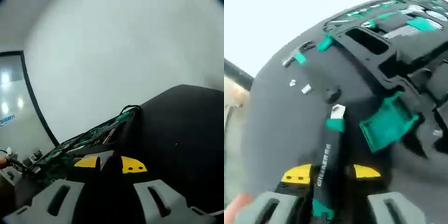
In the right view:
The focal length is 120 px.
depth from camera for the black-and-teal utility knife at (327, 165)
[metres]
~0.107 metres
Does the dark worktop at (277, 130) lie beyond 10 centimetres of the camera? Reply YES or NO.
YES
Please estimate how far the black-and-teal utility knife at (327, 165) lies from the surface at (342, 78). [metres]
~0.132 metres
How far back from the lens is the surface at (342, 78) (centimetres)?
~18.0 centimetres
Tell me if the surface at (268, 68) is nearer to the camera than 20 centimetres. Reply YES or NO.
NO
